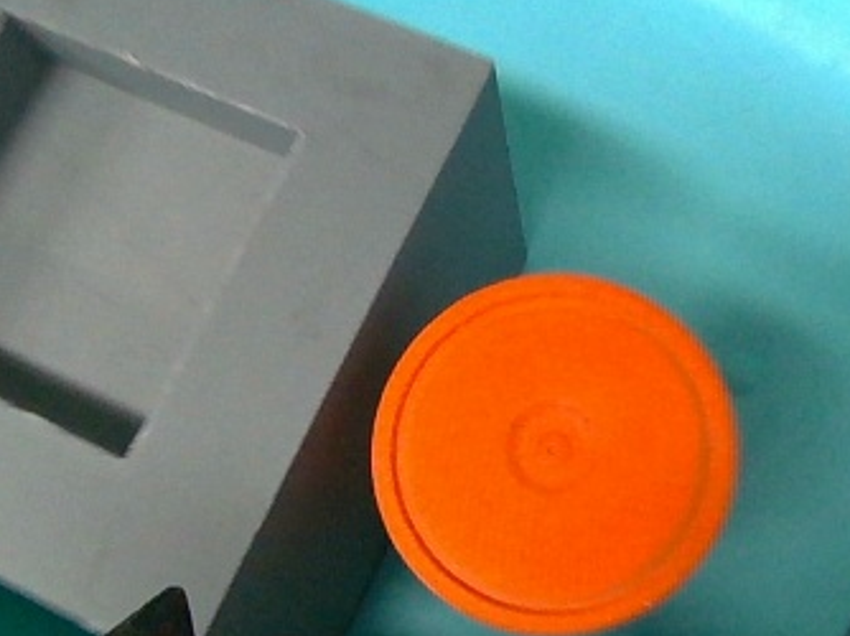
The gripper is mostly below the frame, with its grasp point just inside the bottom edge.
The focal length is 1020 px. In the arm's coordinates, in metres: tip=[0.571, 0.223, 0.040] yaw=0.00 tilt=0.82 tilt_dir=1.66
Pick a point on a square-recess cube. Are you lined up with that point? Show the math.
Square-recess cube: at (75, 276)
Going straight down, the gripper lands at: (589, 629)
Offset right in the picture ≈ -0.072 m
Offset up in the picture ≈ 0.048 m
Picture right, in the arm's axes = (cos(yaw), sin(yaw)) = (cos(0.00), sin(0.00)) = (1.000, 0.000)
Picture up, in the arm's axes = (-sin(yaw), cos(yaw)) = (0.000, 1.000)
Move = offset right · picture right + offset up · picture up = -0.072 · (1.000, 0.000) + 0.048 · (0.000, 1.000) = (-0.072, 0.048) m
Target = tip + move = (0.571, 0.223) + (-0.072, 0.048) = (0.499, 0.271) m
Length of the move = √((-0.072)² + 0.048²) = 0.087 m
Lined up (within 0.02 m)? 0.087 ≥ 0.02, so no
